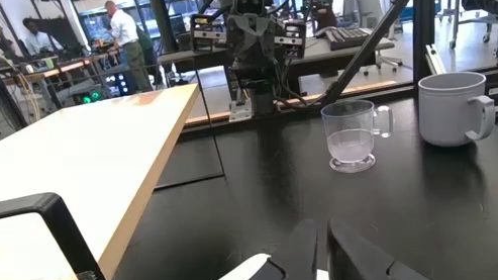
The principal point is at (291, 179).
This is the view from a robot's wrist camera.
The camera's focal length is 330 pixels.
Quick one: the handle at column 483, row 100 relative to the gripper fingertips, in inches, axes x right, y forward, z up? (9.0, 11.6, 4.6)
